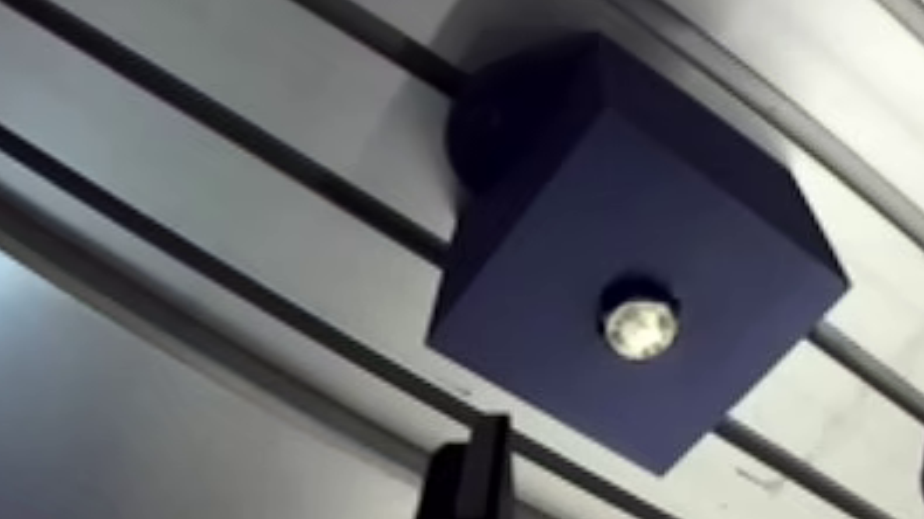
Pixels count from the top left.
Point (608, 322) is 74 millimeters above the table.
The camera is 253 millimeters above the table.
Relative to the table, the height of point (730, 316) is 69 millimeters.
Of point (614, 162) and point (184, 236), point (184, 236) is lower.
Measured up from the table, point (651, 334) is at 74 millimeters.
